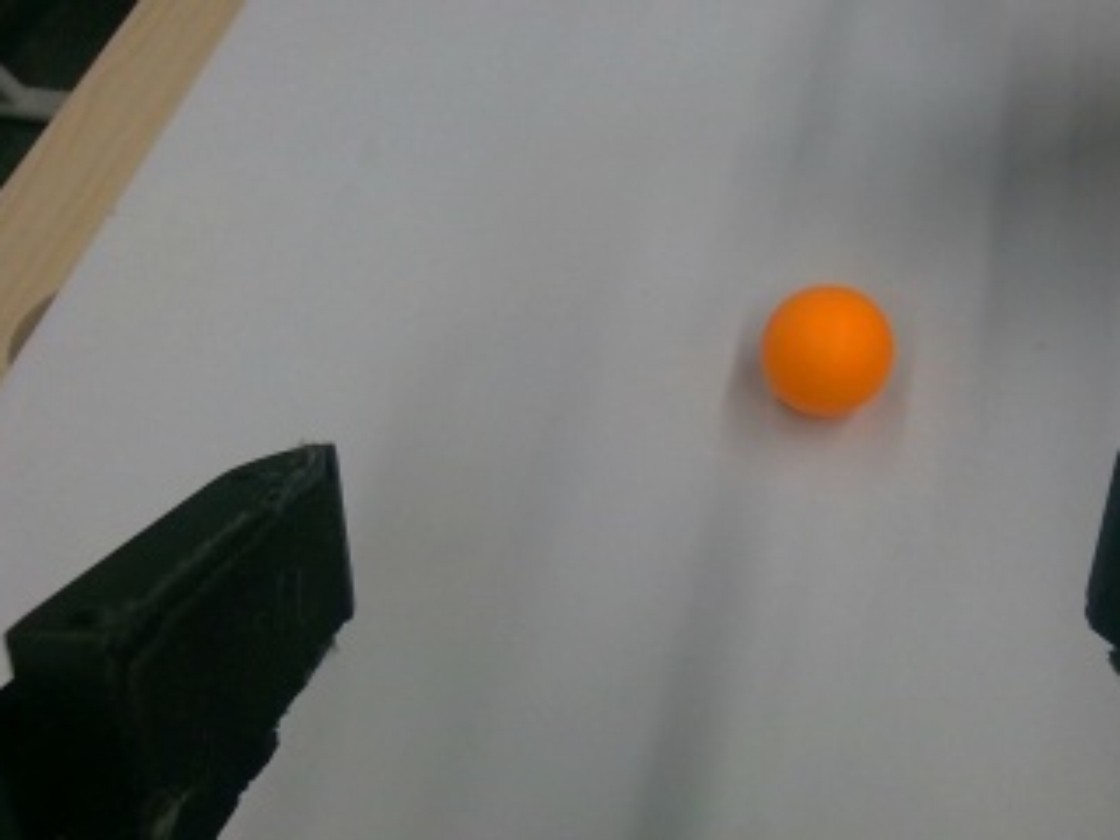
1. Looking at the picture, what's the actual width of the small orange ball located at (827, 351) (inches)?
1.5
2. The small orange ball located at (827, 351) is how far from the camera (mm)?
216
